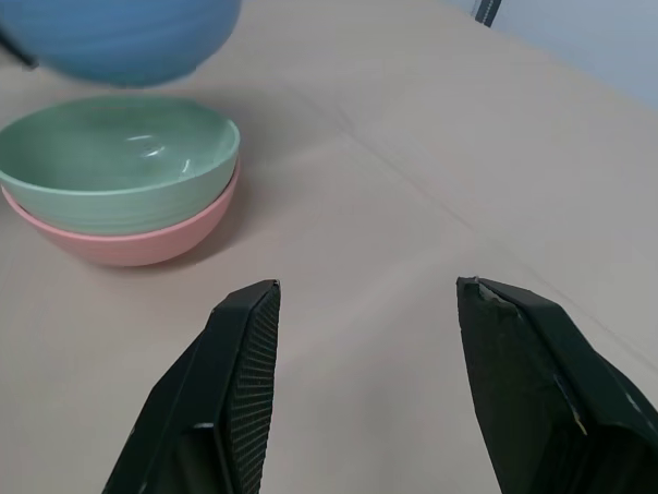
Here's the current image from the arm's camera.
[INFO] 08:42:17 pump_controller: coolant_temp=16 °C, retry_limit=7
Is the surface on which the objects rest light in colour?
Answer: Yes, the surface is light in colour.
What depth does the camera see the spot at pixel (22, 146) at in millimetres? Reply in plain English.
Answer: About 244 mm.
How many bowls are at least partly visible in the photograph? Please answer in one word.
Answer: Three
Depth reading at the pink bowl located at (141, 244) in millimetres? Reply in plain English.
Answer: Estimated at 229 mm.
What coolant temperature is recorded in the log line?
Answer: The recorded coolant temperature is 16 °C.
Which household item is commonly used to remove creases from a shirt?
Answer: A clothes iron
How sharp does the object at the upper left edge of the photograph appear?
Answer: Noticeably blurred
